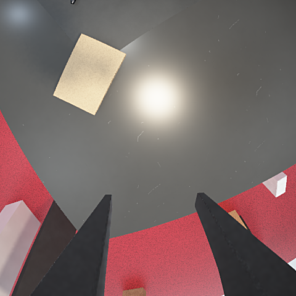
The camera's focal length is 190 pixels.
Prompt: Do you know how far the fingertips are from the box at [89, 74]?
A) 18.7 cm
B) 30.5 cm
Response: B) 30.5 cm

